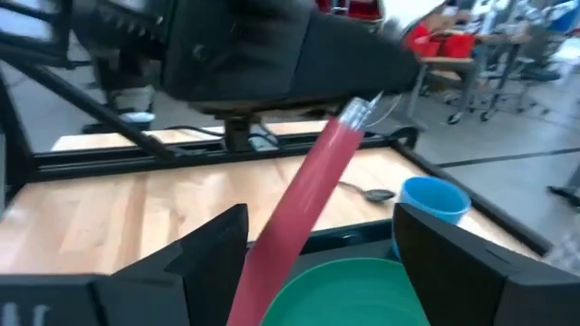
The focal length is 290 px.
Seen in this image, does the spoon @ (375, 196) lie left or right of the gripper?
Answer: right
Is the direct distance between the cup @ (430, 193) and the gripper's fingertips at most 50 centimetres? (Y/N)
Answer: Y
